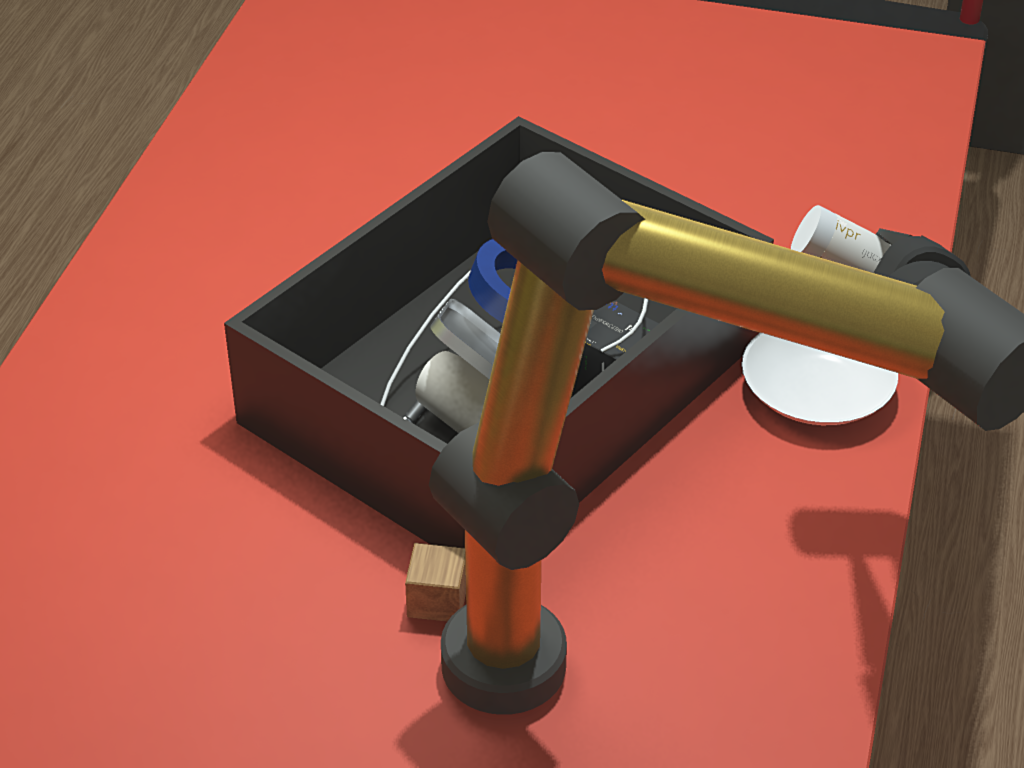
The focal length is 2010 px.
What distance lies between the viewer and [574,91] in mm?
2199

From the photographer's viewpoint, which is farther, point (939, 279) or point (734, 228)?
point (734, 228)

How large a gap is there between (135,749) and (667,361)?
0.56m

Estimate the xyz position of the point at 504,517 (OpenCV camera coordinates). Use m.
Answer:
(-0.005, 0.094, 1.419)

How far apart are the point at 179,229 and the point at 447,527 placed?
525mm

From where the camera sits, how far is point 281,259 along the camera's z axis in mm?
1984

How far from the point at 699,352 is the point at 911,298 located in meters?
0.50

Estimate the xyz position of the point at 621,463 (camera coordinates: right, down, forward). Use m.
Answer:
(0.097, 0.070, 1.773)

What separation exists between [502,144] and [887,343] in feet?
2.34

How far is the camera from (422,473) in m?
1.65

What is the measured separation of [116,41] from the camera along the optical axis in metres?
3.65

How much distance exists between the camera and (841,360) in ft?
6.12

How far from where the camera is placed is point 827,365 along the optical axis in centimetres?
186.5

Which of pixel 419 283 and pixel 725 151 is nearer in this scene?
pixel 419 283

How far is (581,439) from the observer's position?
1688 mm

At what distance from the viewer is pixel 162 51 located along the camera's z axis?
3.63 m

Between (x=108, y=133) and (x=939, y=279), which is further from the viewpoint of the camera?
(x=108, y=133)
